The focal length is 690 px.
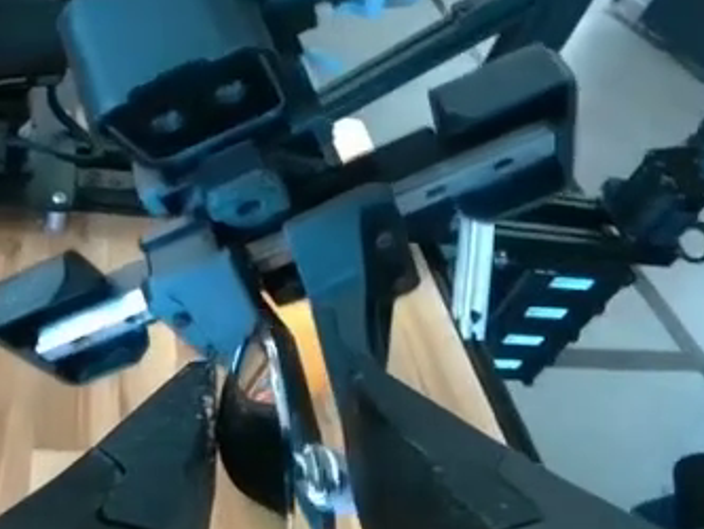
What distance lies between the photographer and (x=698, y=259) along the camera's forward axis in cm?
74.7

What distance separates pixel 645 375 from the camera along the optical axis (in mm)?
2093

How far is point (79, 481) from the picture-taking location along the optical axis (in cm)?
6.2

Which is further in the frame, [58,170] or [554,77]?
[58,170]

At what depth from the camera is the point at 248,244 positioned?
0.651ft

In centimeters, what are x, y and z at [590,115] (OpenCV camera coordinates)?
(104.1, -66.4, 329.4)

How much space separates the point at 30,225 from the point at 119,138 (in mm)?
352

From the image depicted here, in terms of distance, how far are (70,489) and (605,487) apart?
72.66 inches

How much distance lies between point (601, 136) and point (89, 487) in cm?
331.2

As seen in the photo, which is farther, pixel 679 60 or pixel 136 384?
pixel 679 60

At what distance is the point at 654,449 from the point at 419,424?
78.84 inches

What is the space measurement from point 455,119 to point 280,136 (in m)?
0.05

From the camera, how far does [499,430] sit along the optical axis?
505mm

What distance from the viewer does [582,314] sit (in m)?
0.75

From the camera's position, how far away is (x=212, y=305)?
0.615ft

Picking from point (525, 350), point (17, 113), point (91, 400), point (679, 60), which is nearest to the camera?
point (91, 400)

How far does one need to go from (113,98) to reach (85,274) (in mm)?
73

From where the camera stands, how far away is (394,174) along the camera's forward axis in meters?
0.21

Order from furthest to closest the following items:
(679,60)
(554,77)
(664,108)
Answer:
(679,60), (664,108), (554,77)

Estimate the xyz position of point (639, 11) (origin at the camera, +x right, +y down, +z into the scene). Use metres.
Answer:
(1.586, -1.422, 4.204)

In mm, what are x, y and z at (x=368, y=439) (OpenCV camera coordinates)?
(2, 23, 92)

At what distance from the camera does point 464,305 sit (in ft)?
1.88

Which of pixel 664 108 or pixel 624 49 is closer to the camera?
pixel 664 108
